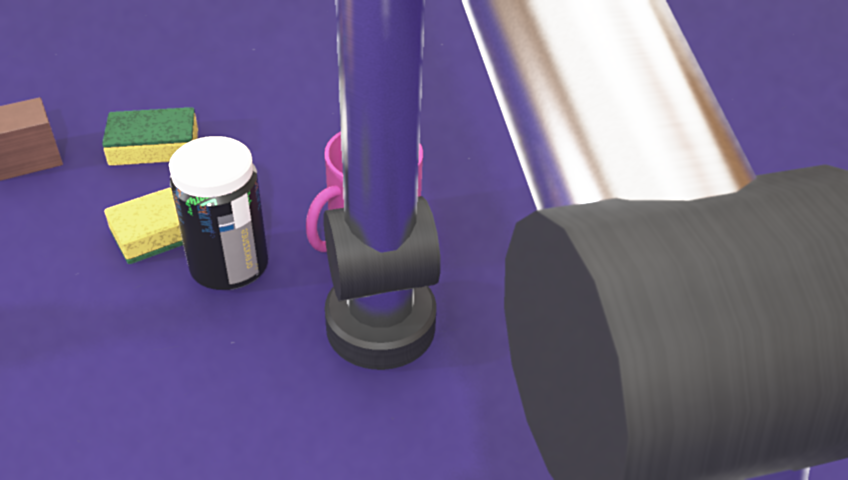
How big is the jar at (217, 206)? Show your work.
Physical size: about 14.1 cm
Opposite edges: (207, 137), (229, 289)
Apparent size = sqrt((229 - 207)^2 + (289 - 137)^2) = 154 px
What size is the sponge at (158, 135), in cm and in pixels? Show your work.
Physical size: about 9.8 cm
Opposite edges: (103, 139), (197, 133)
Apparent size = sqrt((197 - 103)^2 + (139 - 133)^2) = 94 px
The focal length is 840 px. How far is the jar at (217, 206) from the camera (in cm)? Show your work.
Depth = focal length * physical size / apparent size = 840 * 14.1 / 154 = 76.9 cm
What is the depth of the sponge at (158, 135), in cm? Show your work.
Depth = focal length * physical size / apparent size = 840 * 9.8 / 94 = 87.6 cm
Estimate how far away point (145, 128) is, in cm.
91.1
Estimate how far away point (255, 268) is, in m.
0.776
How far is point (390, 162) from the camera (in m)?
0.589
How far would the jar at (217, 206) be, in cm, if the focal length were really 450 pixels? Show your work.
Depth = focal length * physical size / apparent size = 450 * 14.1 / 154 = 41.2 cm
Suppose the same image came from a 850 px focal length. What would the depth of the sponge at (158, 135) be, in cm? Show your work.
Depth = focal length * physical size / apparent size = 850 * 9.8 / 94 = 88.6 cm
